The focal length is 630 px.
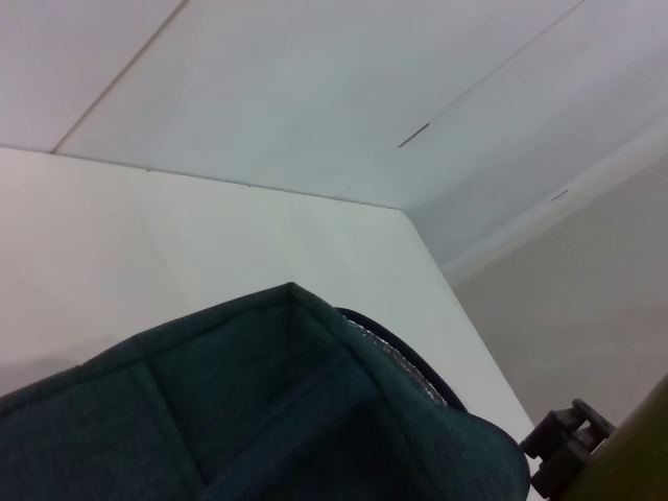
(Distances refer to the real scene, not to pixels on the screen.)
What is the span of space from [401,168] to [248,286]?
319 millimetres

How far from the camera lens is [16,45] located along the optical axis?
35.7 centimetres

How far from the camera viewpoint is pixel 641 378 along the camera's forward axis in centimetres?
152.7

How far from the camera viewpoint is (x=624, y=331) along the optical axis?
5.023ft

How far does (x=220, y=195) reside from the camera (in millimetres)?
593

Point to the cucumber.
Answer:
(637,459)

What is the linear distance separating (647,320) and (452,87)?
1.11 m

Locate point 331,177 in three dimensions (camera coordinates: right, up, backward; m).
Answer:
(0.004, 0.086, -0.716)

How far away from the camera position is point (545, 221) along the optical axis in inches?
58.38

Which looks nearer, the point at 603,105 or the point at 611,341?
the point at 603,105

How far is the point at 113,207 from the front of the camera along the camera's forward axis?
472 mm

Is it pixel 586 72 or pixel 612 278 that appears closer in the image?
pixel 586 72

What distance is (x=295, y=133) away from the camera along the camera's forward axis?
0.59 m

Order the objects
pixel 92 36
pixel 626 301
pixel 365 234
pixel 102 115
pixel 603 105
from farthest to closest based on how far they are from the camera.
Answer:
pixel 626 301 > pixel 603 105 > pixel 365 234 > pixel 102 115 > pixel 92 36

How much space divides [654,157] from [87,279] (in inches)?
53.27

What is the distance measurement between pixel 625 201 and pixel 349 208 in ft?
3.19

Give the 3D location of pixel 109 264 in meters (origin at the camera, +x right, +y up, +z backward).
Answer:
(-0.150, -0.007, -0.438)

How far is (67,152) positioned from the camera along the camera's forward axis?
46.0 cm
